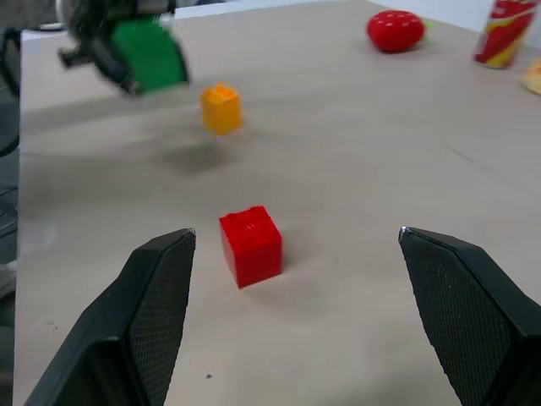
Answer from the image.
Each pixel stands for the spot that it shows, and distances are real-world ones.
**Work out how far the spot at [26, 200] is from the spot at [282, 134]. A rough figure will do. Tell me briefly.**
Around 243 millimeters.

**Depth check: which is nearer the camera, the spot at [221, 169] or the spot at [480, 63]? Tell me briefly.**
The spot at [221, 169].

**Estimate depth: the spot at [475, 295]. A rough figure will do. Tell me briefly.**
I'd estimate 67 millimeters.

**The spot at [430, 266] and the spot at [282, 134]: which of them is farther from the lens? Tell me briefly.**
The farther one is the spot at [282, 134].

**What depth does the camera see the spot at [528, 94] at? A rough figure will do. Tell me briefly.**
I'd say 431 millimeters.

**Is the spot at [26, 200] less than 500 millimeters out from the lens? Return a boolean.**
True

